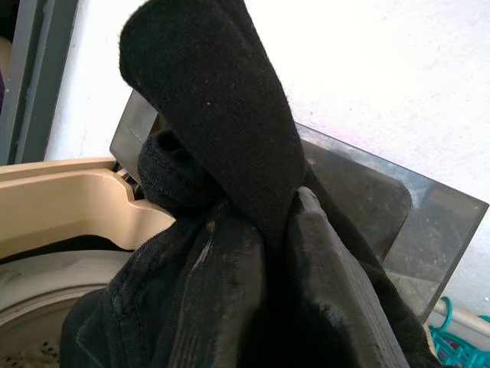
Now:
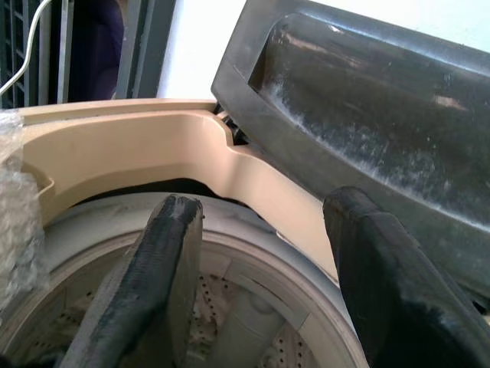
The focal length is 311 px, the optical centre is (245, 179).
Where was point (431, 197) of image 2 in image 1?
hidden
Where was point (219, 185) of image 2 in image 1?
[122, 239]
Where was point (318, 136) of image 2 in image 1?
hidden
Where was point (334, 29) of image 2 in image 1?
hidden
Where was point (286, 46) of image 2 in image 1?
hidden
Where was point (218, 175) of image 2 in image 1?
[121, 229]
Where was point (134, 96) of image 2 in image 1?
[20, 148]
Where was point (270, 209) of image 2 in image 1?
hidden
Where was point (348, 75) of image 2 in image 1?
hidden
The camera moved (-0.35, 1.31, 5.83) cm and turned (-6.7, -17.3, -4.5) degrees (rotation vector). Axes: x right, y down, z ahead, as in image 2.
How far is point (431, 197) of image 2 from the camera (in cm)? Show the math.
In image 1: hidden, so can't triangulate
Depth by eye ≈ 26.1 cm
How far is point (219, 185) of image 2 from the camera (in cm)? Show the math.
In image 1: (122, 239)
Lens distortion: small
Without the rotation = (122, 239) rotated by (6.7, 17.3, 4.5) degrees = (220, 193)
Disparity in y = 193 − 185 = 8 px, too small to triangulate
Depth by eye ≈ 40.0 cm
